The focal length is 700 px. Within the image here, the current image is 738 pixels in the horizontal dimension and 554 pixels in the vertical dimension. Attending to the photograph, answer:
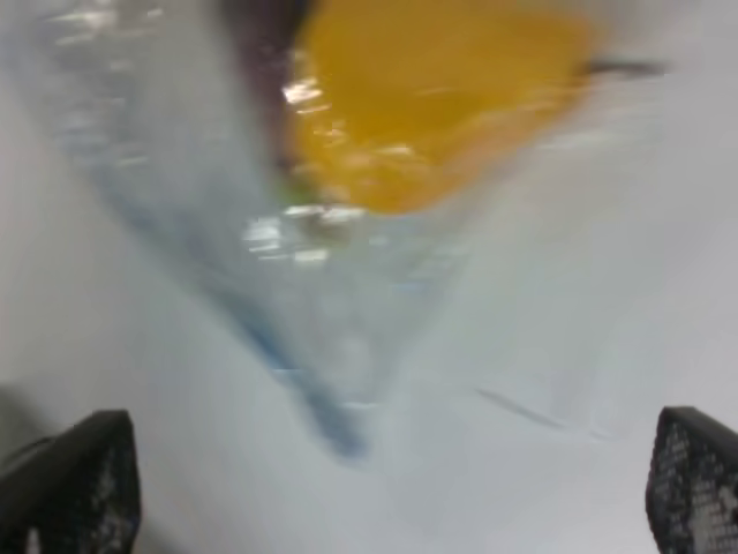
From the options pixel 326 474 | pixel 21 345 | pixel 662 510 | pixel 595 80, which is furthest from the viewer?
pixel 21 345

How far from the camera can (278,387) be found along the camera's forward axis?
0.33m

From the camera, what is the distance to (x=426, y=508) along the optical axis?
301mm

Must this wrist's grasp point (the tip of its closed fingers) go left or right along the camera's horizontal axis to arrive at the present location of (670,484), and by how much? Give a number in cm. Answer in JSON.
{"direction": "right", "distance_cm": 4.5}

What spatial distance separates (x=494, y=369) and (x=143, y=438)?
0.22 meters

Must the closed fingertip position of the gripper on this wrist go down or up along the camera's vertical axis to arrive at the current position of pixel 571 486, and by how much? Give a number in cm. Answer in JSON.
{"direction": "down", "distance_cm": 4.8}

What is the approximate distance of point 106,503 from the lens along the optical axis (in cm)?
10.7

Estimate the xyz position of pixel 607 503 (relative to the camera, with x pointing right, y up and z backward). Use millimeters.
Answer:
(86, -83, -260)

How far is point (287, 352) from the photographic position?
32.8cm

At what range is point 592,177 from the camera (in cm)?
24.1

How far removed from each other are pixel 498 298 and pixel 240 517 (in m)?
0.19

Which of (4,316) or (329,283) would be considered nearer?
(329,283)

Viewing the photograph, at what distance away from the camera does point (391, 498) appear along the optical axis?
0.31 metres

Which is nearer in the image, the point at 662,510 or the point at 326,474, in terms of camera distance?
the point at 662,510

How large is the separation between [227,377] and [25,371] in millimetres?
176

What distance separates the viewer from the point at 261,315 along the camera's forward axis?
1.095 ft

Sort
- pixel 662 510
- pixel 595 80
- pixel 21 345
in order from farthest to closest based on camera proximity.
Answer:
1. pixel 21 345
2. pixel 595 80
3. pixel 662 510

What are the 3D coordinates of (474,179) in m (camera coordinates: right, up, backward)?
(0.039, 0.037, -0.263)

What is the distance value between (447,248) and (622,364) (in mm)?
76

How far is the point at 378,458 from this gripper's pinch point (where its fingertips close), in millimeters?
196

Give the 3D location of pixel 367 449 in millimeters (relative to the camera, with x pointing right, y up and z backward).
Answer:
(-2, -76, -312)

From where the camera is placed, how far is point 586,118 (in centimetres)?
23.9

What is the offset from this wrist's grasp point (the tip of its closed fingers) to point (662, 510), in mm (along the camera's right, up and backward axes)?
(45, -8, 5)

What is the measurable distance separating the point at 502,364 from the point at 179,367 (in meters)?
0.18

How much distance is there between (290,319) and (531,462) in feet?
0.40

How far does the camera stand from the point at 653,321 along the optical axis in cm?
23.9

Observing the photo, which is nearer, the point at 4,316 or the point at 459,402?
the point at 459,402
